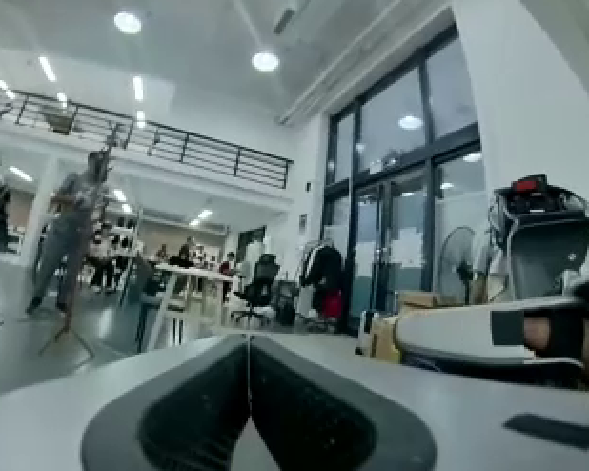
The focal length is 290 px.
What's the camera's distance to the spot at 250,166?

I'd estimate 6.45 m.

Find the distance between the spot at 345,63 and the camera.

Somewhere near 4.74 m.

please estimate depth for the spot at 492,29

Looks like 2.57 m.

In this picture, how far from the camera is the spot at 16,193?

The depth is 5.13 m.

